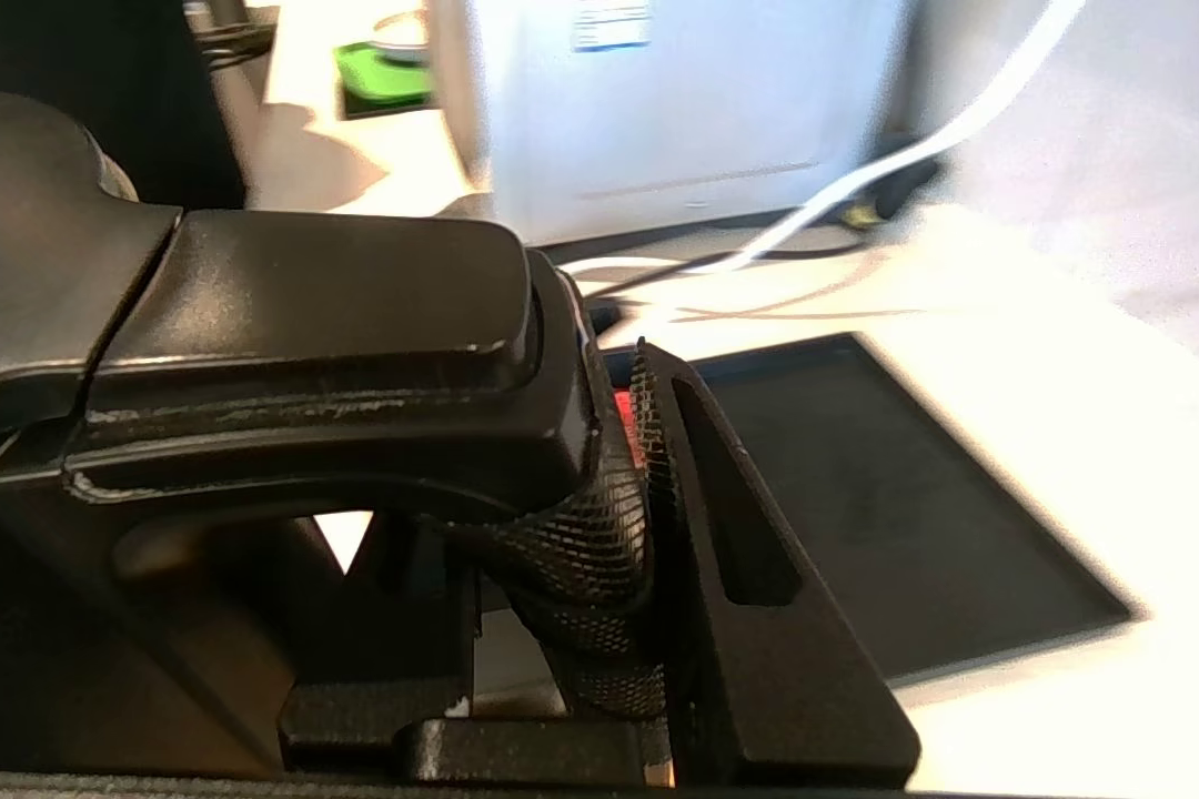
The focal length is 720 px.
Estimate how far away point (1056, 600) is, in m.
0.37
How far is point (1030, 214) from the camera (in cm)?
52.4
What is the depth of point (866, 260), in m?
0.63
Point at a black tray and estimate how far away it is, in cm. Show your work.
Pixel: (961, 589)
Endpoints: (717, 357), (1017, 652)
Apparent size = √((1017 − 717)² + (652 − 357)²) = 421 px
Actual size ≈ 23.7 cm
Depth = focal length × actual size ÷ apparent size = 720 × 23.7 ÷ 421 = 40.5 cm
